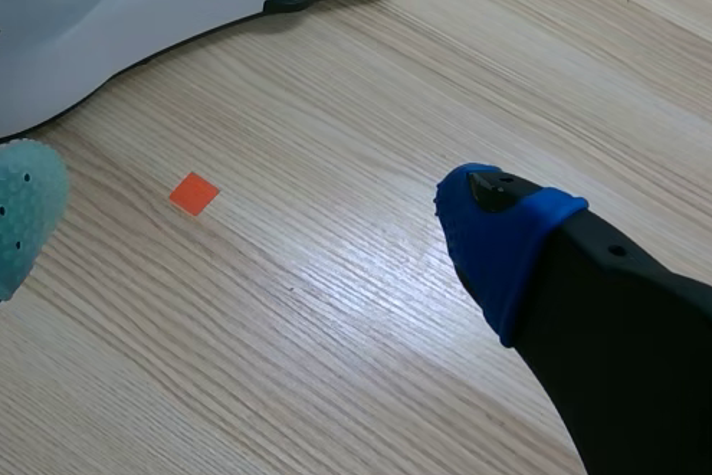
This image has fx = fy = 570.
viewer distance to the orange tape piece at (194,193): 29.5 cm
